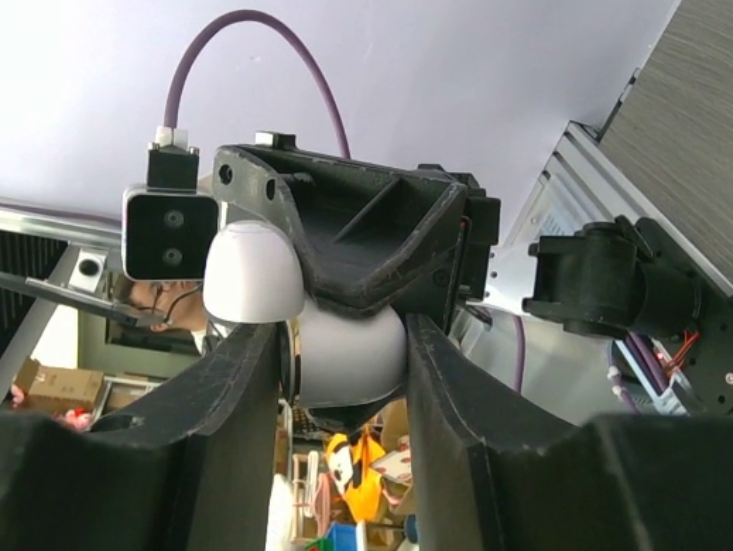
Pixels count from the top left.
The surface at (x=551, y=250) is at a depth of 44 cm.
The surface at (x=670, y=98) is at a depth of 55 cm.
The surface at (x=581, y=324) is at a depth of 43 cm.
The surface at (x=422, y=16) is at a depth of 61 cm.
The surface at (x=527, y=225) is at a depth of 77 cm.
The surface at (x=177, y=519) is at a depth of 6 cm.
